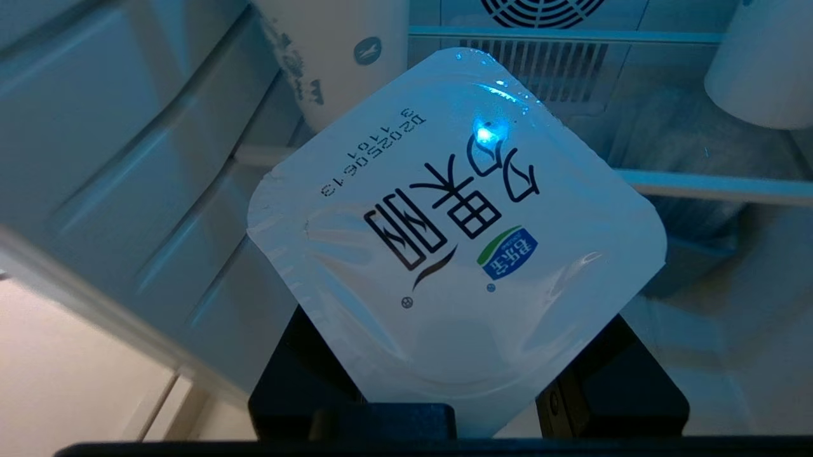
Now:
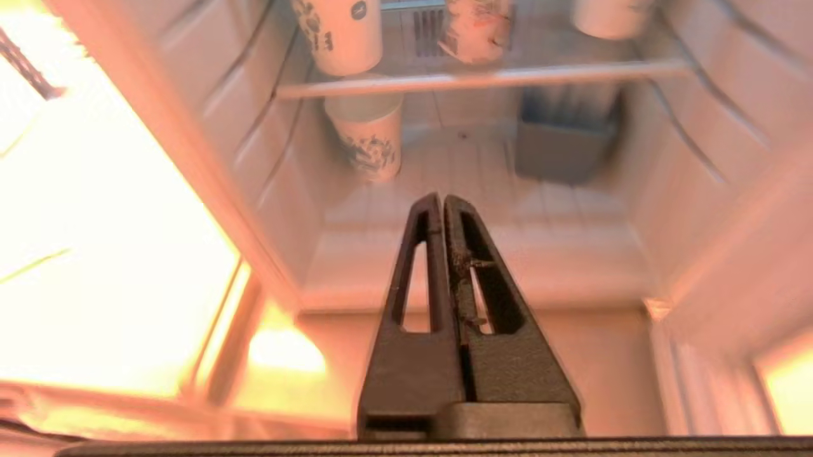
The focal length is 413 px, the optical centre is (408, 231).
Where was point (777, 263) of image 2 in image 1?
out of view
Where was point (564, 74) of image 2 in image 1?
[694, 185]
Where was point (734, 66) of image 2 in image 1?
out of view
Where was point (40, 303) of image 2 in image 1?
out of view
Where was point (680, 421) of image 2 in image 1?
out of view
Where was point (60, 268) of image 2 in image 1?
out of view
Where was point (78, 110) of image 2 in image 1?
hidden
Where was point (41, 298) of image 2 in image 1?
out of view
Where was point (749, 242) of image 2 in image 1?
out of view
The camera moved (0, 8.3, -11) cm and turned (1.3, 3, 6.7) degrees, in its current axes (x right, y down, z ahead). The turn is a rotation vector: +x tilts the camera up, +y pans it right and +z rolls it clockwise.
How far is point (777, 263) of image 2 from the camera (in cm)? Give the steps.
In image 1: out of view, so can't triangulate
Depth by eye: about 21.9 cm
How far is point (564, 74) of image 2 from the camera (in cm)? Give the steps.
In image 1: (694, 185)
Lens distortion: small
With the camera's turn undone = (694, 185) rotated by (-1.3, -3, -6.7) degrees = (656, 165)
Parallax in x = 656 - 564 = 92 px
Pixels from centre = 656 - 408 = 248 px
Depth = (focal length * move right - pixels from centre * move ahead) / parallax = (413 * 0 - 248 * (-11)) / 92 = (0 - (-2728)) / 92 = 2728 / 92 = 29.7 cm
